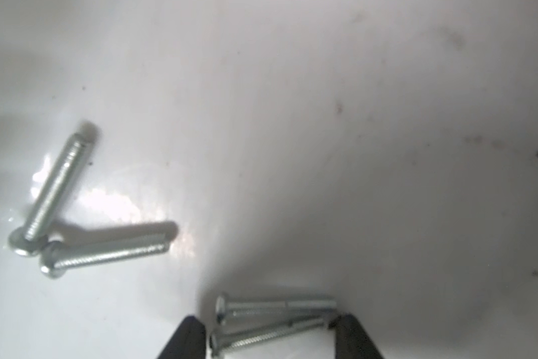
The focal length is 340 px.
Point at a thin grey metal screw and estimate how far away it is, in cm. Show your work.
Pixel: (29, 238)
Edge pixels: (18, 254), (88, 140)
Size in pixels = sqrt((88 - 18)**2 + (254 - 140)**2) = 134 px
Actual size ~ 3.7 cm
Depth = focal length * actual size / size in pixels = 340 * 3.7 / 134 = 9.4 cm
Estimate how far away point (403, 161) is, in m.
0.086
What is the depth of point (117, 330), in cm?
10.1
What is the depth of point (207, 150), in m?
0.087
